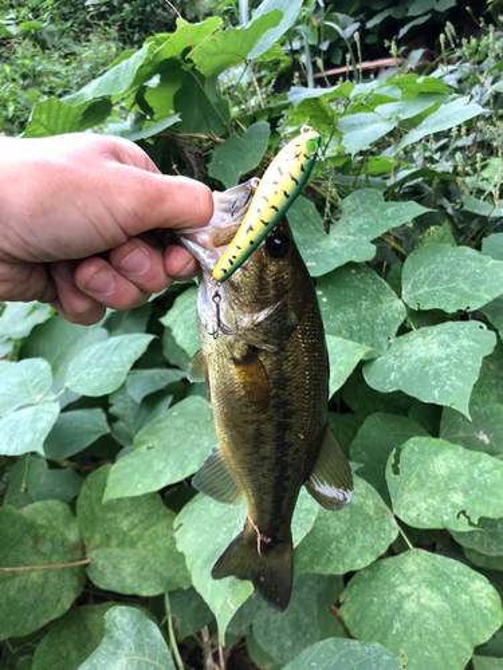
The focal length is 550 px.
Now find how far the broad green leaf at (205, 551) is from the spot at (495, 274). Give it in mm. No need to be exact.
Between the spot at (495, 274) and the broad green leaf at (205, 551), the distance is 348 millimetres.
farther from camera: the green leaf at (346, 229) or the fish at (262, 395)?
Ranking the green leaf at (346, 229) and the fish at (262, 395) by depth, the farther comes out as the green leaf.
What's the as-the-crow-flies distance from the fish at (262, 395) to the spot at (409, 362)? Give it in mm. No need to be exact.
Between the fish at (262, 395) and the spot at (409, 362), the distance is 184 millimetres.
distance camera the broad green leaf at (205, 551)
Give it in mm. No need to be exact.
The depth of the broad green leaf at (205, 551) is 433 millimetres.
Now find how far the green leaf at (346, 229) is from the spot at (311, 338). Give it in mm. No need to be exact.
The green leaf at (346, 229) lies at a distance from the spot at (311, 338) of about 241 millimetres.
Tell me the distance between the camera and the spot at (262, 351). Give it in mm. No need to be exact.
The spot at (262, 351) has a depth from the camera of 347 millimetres.
At what distance from the camera does the spot at (311, 338) appear? Give it in mm. No need to be exact.
The spot at (311, 338) appears at a camera distance of 339 millimetres.
